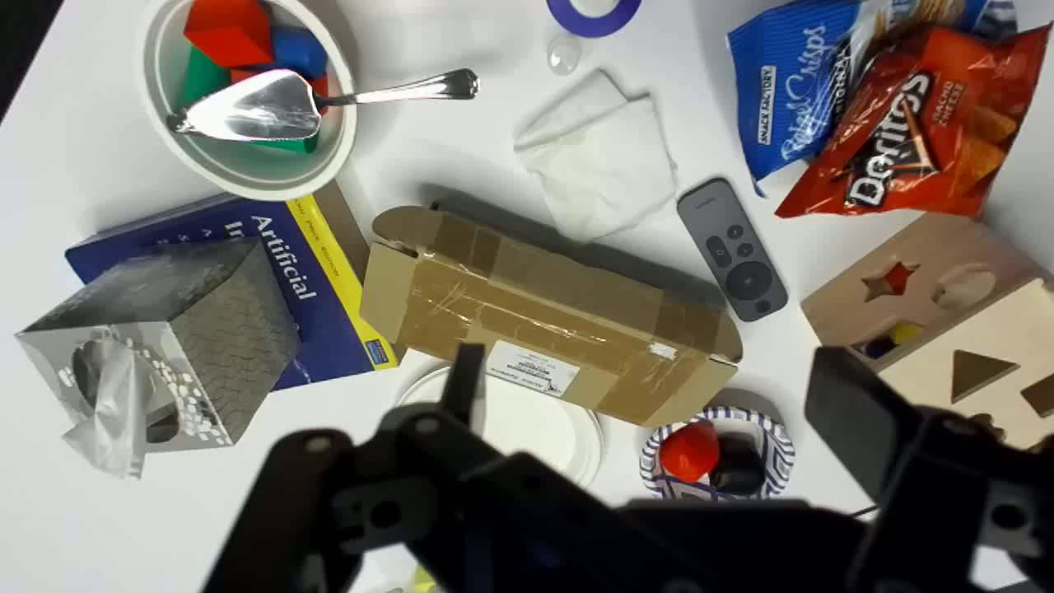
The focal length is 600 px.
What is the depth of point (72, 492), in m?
0.756
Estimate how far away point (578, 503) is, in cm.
8.7
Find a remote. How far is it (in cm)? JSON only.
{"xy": [732, 246], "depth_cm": 50.8}
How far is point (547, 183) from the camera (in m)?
0.489
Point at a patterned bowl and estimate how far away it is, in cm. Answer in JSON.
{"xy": [779, 436], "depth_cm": 58.0}
